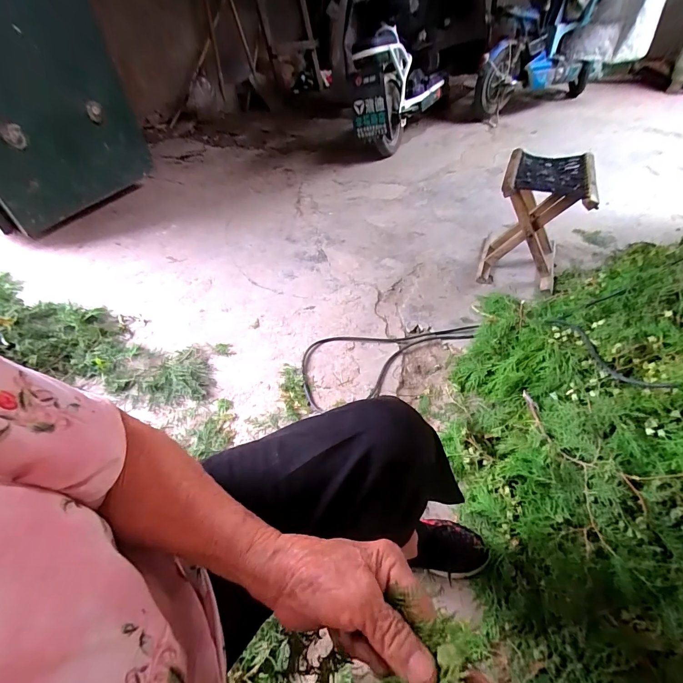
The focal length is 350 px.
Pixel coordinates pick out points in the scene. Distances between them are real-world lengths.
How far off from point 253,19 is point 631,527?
2.862 meters

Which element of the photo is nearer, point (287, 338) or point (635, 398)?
point (635, 398)

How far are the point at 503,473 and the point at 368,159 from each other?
1.939m

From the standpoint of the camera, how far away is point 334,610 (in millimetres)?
205

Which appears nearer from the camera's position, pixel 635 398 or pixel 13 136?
pixel 635 398

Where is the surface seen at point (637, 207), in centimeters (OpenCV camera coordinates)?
(124.8, -56.4, 145.3)

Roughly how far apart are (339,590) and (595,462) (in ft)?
1.985

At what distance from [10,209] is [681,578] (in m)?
2.084

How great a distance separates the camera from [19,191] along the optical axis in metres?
1.274

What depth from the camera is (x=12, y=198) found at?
126.9 centimetres

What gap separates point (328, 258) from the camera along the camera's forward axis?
1.311 meters

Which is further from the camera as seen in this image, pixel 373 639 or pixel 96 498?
pixel 96 498

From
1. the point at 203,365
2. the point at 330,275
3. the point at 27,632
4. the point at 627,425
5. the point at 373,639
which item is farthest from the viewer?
the point at 330,275

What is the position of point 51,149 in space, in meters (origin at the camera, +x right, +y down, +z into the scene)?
(-1.128, -0.745, 1.341)

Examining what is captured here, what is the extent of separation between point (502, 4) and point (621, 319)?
2322 millimetres

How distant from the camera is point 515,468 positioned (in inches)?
26.42

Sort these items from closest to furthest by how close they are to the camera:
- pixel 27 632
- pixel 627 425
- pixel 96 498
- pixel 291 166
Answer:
pixel 27 632, pixel 96 498, pixel 627 425, pixel 291 166

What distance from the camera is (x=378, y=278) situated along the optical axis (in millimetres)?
1242

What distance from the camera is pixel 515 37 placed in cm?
208.9

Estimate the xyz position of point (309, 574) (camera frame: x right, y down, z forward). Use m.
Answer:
(-0.020, 0.148, 0.218)

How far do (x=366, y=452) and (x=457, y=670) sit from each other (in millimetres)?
164

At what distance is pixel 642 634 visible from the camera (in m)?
0.517

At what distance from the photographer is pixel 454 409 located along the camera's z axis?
884 mm
